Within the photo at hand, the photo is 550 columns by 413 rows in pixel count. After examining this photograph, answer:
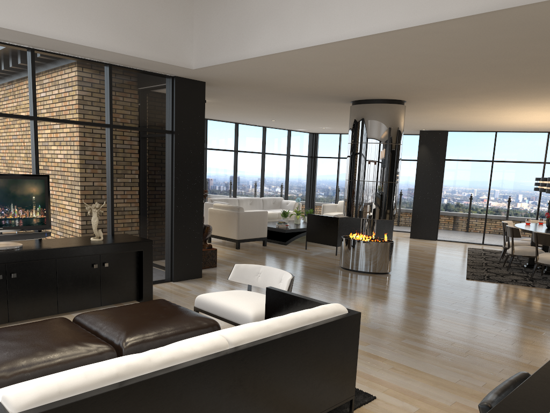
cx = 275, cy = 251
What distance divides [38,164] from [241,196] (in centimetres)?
767

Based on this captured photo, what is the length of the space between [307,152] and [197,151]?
8.08 m

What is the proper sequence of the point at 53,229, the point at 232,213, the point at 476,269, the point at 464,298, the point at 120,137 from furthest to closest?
1. the point at 232,213
2. the point at 476,269
3. the point at 464,298
4. the point at 120,137
5. the point at 53,229

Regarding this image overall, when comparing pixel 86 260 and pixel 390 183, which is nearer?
pixel 86 260

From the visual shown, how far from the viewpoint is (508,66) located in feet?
15.9

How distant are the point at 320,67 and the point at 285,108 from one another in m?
3.67

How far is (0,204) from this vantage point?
457cm

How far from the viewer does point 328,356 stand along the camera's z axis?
2781 mm

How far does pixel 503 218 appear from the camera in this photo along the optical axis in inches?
453

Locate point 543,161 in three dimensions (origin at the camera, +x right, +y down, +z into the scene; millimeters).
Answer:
(6232, -2097, 11014)

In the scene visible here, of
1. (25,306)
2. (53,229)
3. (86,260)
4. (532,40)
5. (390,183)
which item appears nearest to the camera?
(532,40)

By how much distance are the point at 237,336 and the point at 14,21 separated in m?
3.83

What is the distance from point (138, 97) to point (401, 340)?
14.0 ft

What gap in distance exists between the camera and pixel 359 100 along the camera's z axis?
7.45 meters

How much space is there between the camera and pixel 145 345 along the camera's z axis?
126 inches

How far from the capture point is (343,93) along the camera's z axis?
273 inches

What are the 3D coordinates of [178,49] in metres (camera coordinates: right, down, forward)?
(-1.12, -2.34, 5.49)

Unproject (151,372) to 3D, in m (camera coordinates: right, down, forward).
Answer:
(-0.52, 0.50, 1.98)

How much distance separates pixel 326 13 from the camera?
423 cm

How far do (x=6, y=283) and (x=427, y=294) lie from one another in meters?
5.10

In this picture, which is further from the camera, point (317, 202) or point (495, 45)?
point (317, 202)

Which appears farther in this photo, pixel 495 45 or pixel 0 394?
pixel 495 45

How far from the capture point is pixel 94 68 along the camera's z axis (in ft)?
18.0
